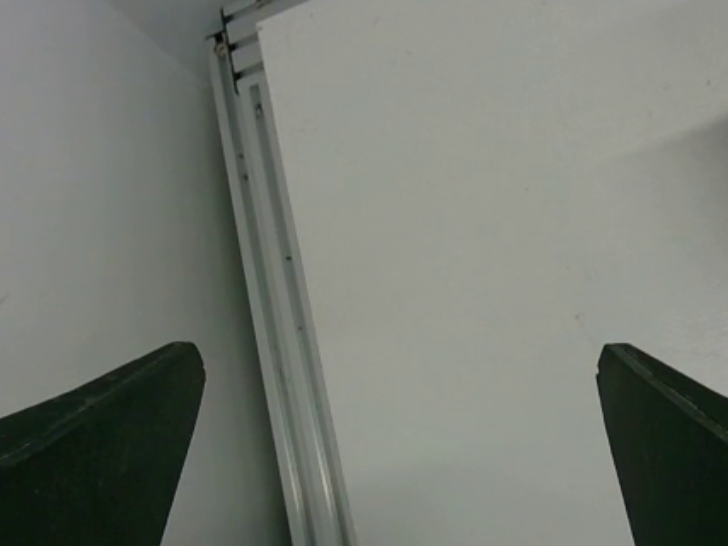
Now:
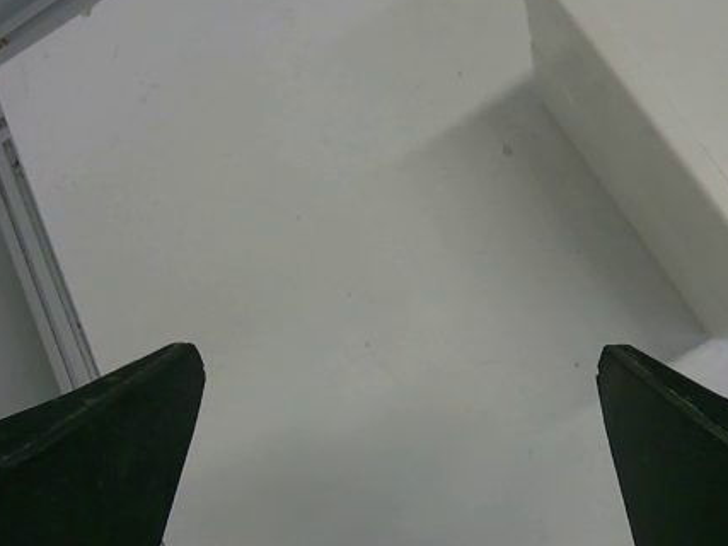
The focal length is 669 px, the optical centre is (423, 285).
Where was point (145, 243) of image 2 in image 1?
[375, 191]
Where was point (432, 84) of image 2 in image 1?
[679, 88]
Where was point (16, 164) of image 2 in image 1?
[257, 107]
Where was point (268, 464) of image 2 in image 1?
[459, 414]
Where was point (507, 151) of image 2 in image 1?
out of view
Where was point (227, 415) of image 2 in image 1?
[426, 361]
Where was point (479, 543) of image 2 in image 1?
hidden
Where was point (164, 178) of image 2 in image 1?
[403, 136]
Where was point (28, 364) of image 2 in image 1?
[219, 292]
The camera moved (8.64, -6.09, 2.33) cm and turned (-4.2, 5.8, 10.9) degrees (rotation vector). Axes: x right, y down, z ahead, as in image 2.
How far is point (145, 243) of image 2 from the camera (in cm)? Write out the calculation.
Same point in image 1: (375, 191)
Lens distortion: small
Corrected for the turn = (375, 191) rotated by (4.2, -5.8, -10.9) degrees = (283, 157)
Disparity in x = 283 - 145 = 138 px
Pixels from centre = 283 - 423 = -140 px
Depth = (focal length · move right - pixels from centre · move ahead) / disparity = (669 · 8.64 - (-140) · 2.33) / 138 = (5780.16 - (-326.2)) / 138 = 6106.36 / 138 = 44.2 cm
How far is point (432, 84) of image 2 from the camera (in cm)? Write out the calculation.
Same point in image 1: (679, 88)
Lens distortion: small
Corrected for the turn = (679, 88) rotated by (4.2, -5.8, -10.9) degrees = (564, 2)
Disparity in x = 564 - 432 = 132 px
Pixels from centre = 564 - 423 = 141 px
Depth = (focal length · move right - pixels from centre · move ahead) / disparity = (669 · 8.64 - 141 · 2.33) / 132 = (5780.16 - 328.53) / 132 = 5451.63 / 132 = 41.3 cm
